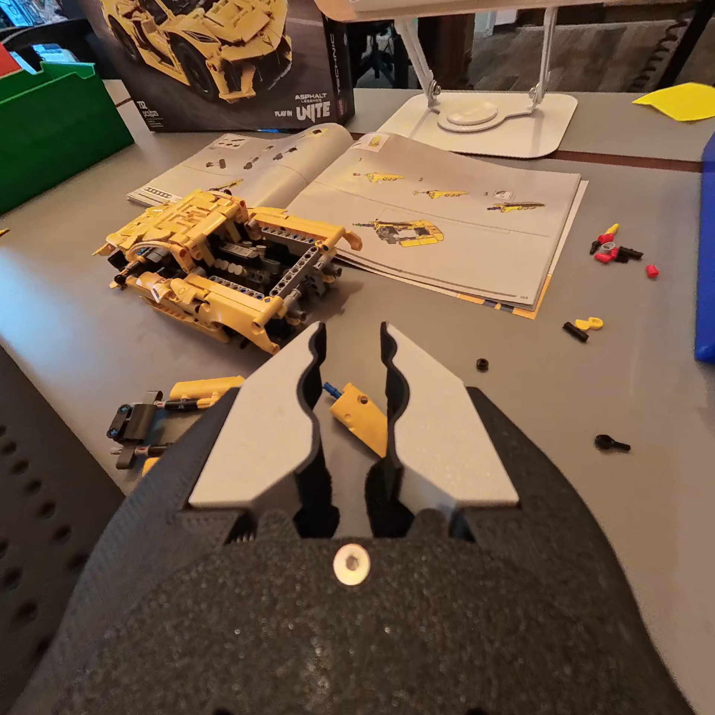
Is the camera closer to the spot at [647, 13] than to the spot at [280, 391]?
Answer: No.
Find which of the spot at [473, 314] and the spot at [454, 89] lies farther from the camera. Tell me briefly.
Answer: That would be the spot at [454, 89].
Distance of the spot at [49, 139] from the lens? Tell me briefly.
Answer: Looks like 456 mm.
Can you tell how far the spot at [182, 312] is from the camera? Tell me briefly.
Answer: Estimated at 257 mm.
So how far away from us is the spot at [226, 24] in this picture? Tell me briefly.
Answer: Depth: 387 mm.
So how far is the spot at [182, 312] from the spot at [49, 139]? Tell me briefly.
Answer: approx 476 mm
